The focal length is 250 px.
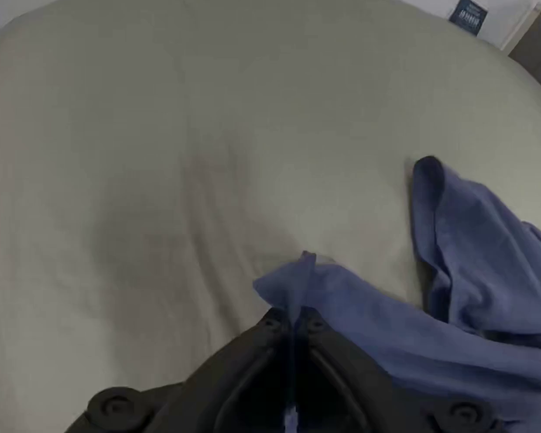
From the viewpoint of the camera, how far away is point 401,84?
9.76 inches

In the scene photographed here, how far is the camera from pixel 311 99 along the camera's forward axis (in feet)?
0.689

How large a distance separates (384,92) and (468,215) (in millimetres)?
162

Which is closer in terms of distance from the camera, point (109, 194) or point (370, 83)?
point (109, 194)

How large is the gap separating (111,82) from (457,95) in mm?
454

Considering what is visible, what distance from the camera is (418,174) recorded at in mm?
179

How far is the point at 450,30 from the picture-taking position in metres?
0.461

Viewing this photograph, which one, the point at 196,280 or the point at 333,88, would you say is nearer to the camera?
the point at 196,280

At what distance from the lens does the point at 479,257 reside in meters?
0.165

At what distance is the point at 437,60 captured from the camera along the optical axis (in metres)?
0.310

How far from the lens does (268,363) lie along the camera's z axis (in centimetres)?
7.6

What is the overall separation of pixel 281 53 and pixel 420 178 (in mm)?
197

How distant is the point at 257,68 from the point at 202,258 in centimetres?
18.9

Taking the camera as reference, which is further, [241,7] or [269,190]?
[241,7]

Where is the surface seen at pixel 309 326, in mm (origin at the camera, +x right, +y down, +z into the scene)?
(15, 44, 91)

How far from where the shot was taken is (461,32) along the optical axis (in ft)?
1.627

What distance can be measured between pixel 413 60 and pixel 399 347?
0.389 meters

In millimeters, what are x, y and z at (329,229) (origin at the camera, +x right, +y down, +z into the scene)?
(39, 9, 164)

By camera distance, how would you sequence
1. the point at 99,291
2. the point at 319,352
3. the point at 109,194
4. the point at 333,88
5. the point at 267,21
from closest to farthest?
1. the point at 319,352
2. the point at 99,291
3. the point at 109,194
4. the point at 333,88
5. the point at 267,21

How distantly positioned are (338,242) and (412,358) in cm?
9.7

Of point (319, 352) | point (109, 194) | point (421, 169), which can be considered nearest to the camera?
point (319, 352)

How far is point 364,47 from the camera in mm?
274

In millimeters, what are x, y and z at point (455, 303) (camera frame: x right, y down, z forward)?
(141, 70, 149)
